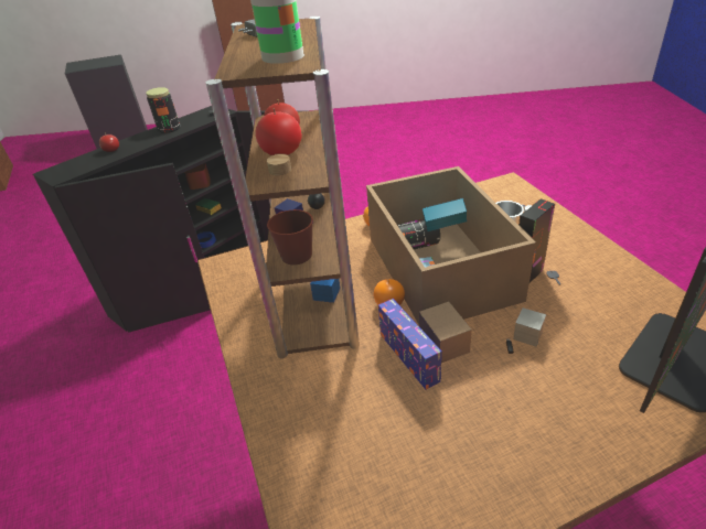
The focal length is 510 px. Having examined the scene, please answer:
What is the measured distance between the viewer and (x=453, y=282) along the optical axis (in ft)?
3.47

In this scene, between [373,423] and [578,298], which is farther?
[578,298]

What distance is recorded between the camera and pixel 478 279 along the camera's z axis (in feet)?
3.52

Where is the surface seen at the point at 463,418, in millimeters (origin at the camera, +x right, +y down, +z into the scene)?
(206, 285, 933)

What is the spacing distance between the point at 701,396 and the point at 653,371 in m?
0.09

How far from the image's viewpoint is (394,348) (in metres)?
1.07

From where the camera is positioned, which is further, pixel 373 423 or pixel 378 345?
pixel 378 345

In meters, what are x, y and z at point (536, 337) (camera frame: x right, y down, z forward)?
(0.382, 0.152, 1.036)

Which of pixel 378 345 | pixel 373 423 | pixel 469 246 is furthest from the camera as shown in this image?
pixel 469 246

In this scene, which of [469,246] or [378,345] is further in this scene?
[469,246]

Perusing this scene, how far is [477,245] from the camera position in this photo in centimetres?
133.0

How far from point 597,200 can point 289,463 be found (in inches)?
91.94

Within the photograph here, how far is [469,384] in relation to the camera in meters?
0.99

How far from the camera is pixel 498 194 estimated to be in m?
1.55

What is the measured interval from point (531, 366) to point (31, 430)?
5.523 ft

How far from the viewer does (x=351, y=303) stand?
101.7 centimetres

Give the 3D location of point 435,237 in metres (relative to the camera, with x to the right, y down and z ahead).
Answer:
(0.215, -0.071, 1.318)

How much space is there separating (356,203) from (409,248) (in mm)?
1751

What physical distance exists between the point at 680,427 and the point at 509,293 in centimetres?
41.2

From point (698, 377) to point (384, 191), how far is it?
31.82 inches

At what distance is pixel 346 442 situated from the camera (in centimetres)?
91.9

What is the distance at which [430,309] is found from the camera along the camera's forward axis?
1072mm

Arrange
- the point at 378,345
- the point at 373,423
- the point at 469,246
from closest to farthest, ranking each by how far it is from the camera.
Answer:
1. the point at 373,423
2. the point at 378,345
3. the point at 469,246
